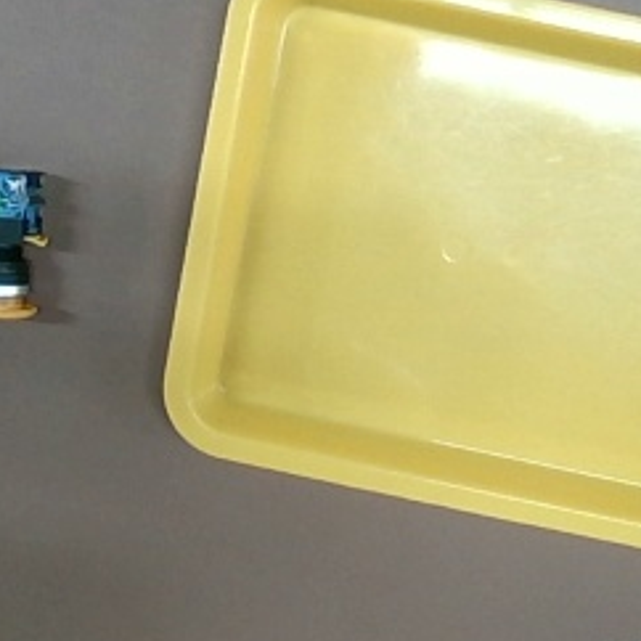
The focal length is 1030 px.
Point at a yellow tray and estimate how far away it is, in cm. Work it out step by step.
Pixel: (523, 255)
Opposite edges: (471, 509), (576, 6)
Apparent span = sqrt((576 - 471)^2 + (509 - 6)^2) = 514 px
Real span ≈ 26.1 cm
Depth = focal length * real span / apparent span = 1030 * 26.1 / 514 = 52.3 cm
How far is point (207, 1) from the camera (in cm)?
53.2
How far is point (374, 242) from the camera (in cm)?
54.7
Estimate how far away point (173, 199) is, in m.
0.551
